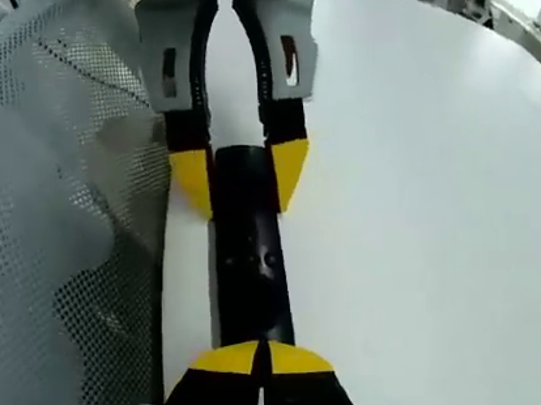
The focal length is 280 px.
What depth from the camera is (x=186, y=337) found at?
13.5cm

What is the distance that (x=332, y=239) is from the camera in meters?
0.17

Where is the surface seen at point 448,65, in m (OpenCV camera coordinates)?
(0.279, -0.212, 0.324)

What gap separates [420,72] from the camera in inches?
11.64

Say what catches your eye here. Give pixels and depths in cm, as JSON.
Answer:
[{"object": "remote", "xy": [251, 246], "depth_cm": 16.0}]

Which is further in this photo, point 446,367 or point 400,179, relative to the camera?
point 400,179

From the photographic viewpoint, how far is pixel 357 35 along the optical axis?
1.103ft

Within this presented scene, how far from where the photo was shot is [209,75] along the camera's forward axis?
259mm

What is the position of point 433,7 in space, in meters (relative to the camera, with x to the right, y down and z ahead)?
(0.482, -0.571, 0.549)

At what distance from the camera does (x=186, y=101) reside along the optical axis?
140mm

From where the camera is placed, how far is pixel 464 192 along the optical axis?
197 millimetres

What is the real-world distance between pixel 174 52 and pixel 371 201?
0.521ft

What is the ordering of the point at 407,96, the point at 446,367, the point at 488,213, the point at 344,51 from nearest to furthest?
the point at 446,367, the point at 488,213, the point at 407,96, the point at 344,51

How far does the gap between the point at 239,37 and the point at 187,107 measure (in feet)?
0.76

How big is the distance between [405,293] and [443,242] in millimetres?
53

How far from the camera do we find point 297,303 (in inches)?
5.88

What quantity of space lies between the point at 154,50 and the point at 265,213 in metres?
0.12

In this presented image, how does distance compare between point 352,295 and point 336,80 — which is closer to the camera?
point 352,295
